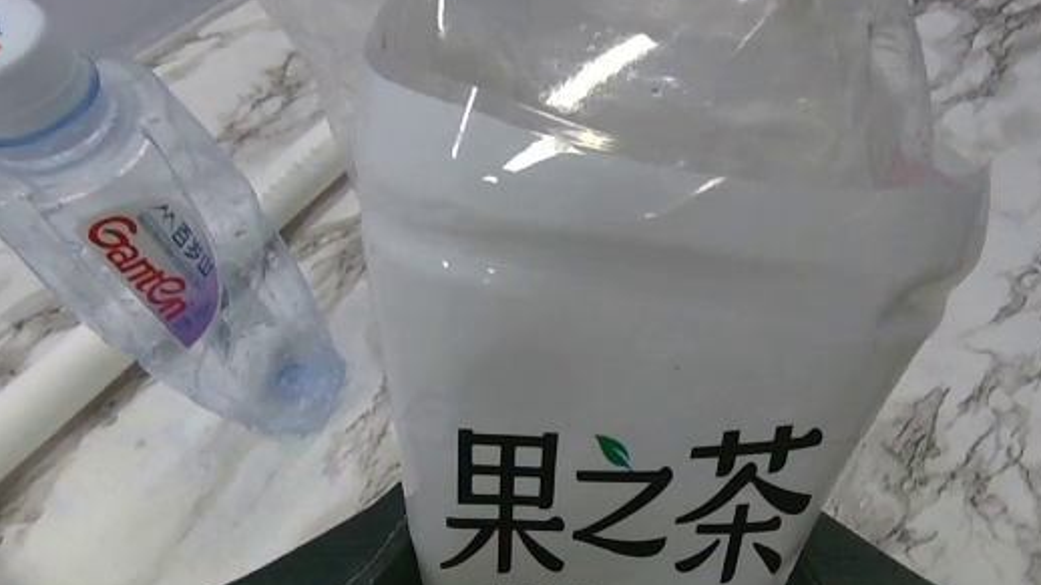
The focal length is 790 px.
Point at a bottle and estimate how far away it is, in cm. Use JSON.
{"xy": [119, 198], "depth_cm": 20.2}
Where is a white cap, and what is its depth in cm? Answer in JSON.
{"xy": [43, 77], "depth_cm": 18.2}
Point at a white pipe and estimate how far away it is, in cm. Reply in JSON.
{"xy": [57, 388], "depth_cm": 32.2}
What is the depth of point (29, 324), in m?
0.37
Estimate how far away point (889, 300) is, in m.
0.08
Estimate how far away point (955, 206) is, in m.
0.08
